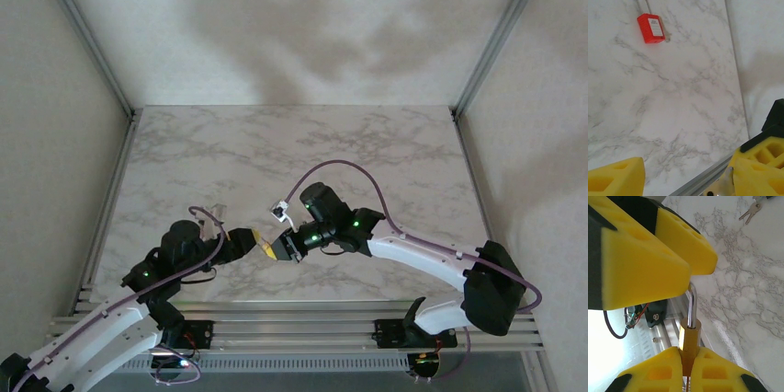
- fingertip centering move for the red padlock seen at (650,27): left by 7.0 cm, up by 4.4 cm
